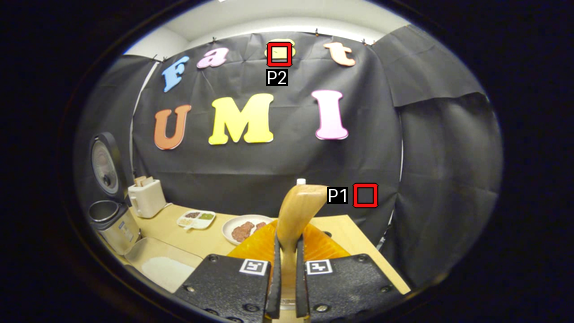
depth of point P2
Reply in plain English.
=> Somewhere near 63.5cm.
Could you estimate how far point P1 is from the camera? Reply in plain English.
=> The camera is 69.8cm from point P1.
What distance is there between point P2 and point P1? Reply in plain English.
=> About 106.4cm apart.
